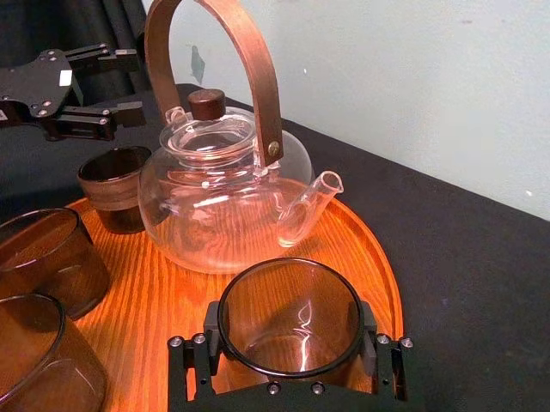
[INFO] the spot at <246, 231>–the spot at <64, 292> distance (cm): 13
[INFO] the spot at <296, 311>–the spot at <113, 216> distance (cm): 20
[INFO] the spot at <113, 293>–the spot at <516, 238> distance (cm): 33
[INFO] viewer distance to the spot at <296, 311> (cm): 20
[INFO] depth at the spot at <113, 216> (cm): 31
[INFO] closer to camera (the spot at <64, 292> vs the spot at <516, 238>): spot at <64, 292>
